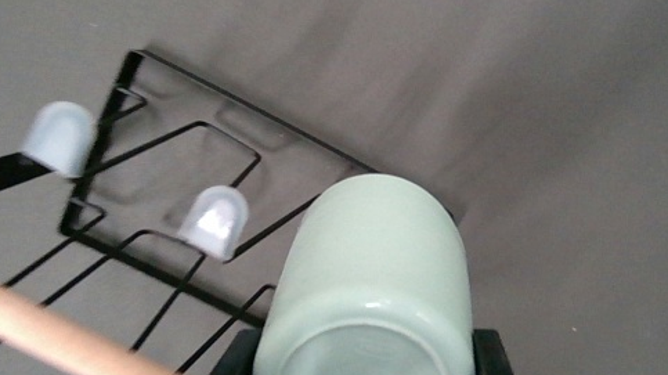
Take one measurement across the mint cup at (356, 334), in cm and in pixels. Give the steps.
Actual span ≈ 5.0 cm
Endpoints: (263, 334), (469, 334)
Span in pixels = 469 − 263 = 206 px
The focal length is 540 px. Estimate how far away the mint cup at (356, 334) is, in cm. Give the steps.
Distance = focal length × actual span / span in pixels = 540 × 5.0 / 206 = 13.1 cm
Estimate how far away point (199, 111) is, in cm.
33.6
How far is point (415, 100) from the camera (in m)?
0.337
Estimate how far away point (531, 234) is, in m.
0.356
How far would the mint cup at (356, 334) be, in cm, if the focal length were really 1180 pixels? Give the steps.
Distance = focal length × actual span / span in pixels = 1180 × 5.0 / 206 = 28.6 cm
